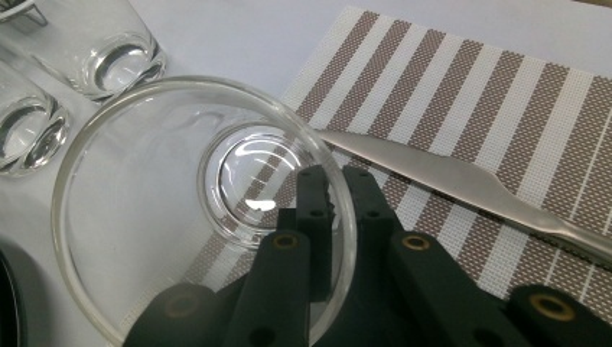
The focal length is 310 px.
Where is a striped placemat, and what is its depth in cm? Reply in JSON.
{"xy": [507, 109], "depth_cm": 16.7}
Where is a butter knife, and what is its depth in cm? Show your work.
Position in the image: (449, 177)
Opposite edges: (462, 203), (478, 167)
Span in the image = √((478 - 462)² + (203 - 167)²) = 39 px
Actual span ≈ 2.0 cm
Distance = focal length · actual span / span in the image = 310 · 2.0 / 39 = 15.9 cm
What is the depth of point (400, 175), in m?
0.165
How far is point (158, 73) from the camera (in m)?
0.227
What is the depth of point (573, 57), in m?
0.170
